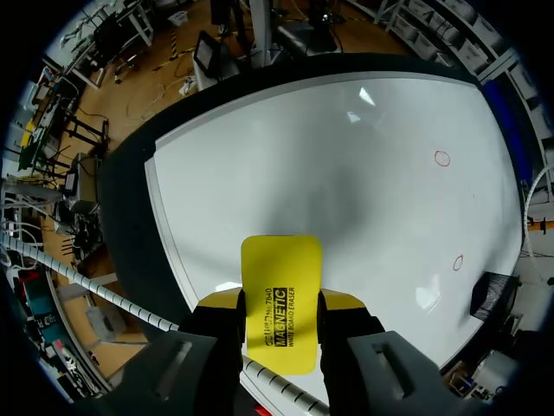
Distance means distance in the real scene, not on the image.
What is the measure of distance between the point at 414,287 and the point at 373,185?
140mm

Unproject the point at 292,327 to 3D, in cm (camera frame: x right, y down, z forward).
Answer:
(0.6, 6.6, 9.1)

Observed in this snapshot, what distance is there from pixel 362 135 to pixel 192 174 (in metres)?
0.20

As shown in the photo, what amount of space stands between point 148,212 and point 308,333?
0.21m

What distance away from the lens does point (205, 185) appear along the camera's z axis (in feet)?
0.59

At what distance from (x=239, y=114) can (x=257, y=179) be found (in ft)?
0.27

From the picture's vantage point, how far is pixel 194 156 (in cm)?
18.2

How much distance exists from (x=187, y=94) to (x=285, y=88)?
1229mm

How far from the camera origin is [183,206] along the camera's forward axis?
179 millimetres

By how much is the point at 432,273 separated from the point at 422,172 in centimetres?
13.5

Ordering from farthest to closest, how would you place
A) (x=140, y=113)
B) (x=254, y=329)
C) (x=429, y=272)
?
(x=140, y=113) → (x=429, y=272) → (x=254, y=329)

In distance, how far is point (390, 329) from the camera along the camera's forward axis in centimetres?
16.7

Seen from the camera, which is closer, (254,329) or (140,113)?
(254,329)

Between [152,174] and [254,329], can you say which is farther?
[152,174]

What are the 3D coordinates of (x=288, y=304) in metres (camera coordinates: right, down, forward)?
(0.004, 0.051, 0.091)

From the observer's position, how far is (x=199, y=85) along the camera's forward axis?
67.6cm

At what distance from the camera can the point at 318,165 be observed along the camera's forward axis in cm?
18.0

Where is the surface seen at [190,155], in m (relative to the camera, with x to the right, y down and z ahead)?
(-0.104, -0.064, 0.182)

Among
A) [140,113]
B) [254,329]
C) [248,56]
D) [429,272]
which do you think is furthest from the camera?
[140,113]

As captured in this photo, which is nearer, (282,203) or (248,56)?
(282,203)

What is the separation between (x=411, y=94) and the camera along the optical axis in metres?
0.19

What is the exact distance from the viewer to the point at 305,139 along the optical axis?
18.2 cm

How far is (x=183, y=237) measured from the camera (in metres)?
0.18
